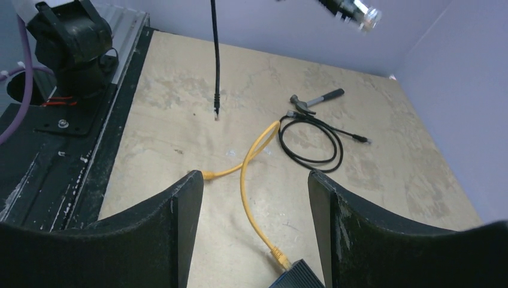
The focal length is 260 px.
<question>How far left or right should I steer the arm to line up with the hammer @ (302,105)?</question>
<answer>Maybe 9.7 cm to the right.</answer>
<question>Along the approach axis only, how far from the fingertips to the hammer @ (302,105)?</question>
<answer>I'd say 37.5 cm.</answer>
